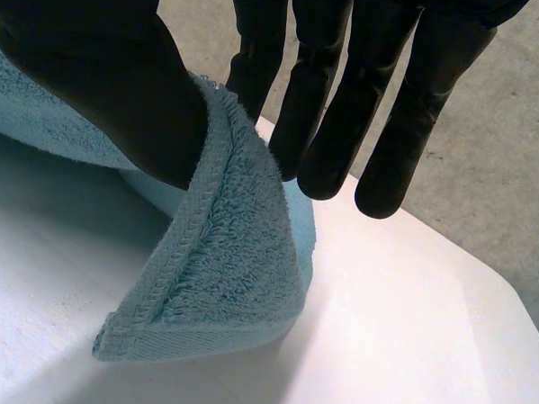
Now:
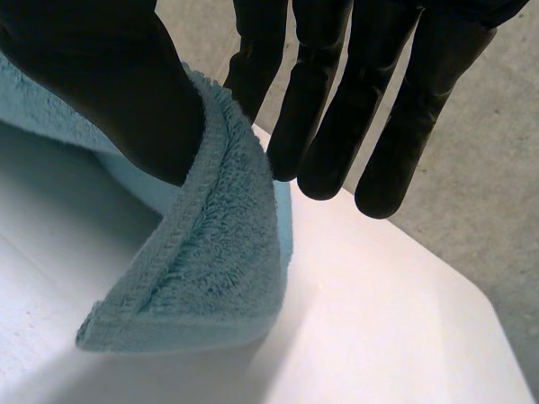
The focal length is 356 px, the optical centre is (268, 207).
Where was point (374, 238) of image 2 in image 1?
[393, 228]
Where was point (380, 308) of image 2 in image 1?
[406, 296]
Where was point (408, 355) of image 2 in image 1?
[439, 342]
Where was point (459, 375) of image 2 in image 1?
[491, 362]
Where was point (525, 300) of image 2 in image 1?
out of view
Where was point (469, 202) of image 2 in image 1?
[488, 188]
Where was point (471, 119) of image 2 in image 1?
[488, 103]
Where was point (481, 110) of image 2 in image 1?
[498, 93]
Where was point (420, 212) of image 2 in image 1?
[438, 201]
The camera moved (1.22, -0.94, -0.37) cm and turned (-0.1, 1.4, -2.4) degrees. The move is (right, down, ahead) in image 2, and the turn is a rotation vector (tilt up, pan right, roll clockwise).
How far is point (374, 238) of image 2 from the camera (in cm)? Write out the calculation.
In image 1: (393, 228)
Lens distortion: small
With the camera's turn undone = (393, 228) rotated by (0.1, -1.4, 2.4) degrees = (382, 232)
Parallax in x = 382 - 374 = 8 px, too small to triangulate
Depth: about 54.1 cm
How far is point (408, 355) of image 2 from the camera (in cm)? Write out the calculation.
In image 1: (439, 342)
Lens distortion: small
With the camera's turn undone = (439, 342) rotated by (0.1, -1.4, 2.4) degrees = (423, 347)
Parallax in x = 423 - 408 = 15 px
Pixels from centre = 423 - 268 = 155 px
Depth = (focal length * move right - pixels from centre * move ahead) / parallax = (356 * 1.22 - 155 * (-0.37)) / 15 = (434.32 - (-57.35)) / 15 = 491.67 / 15 = 32.8 cm
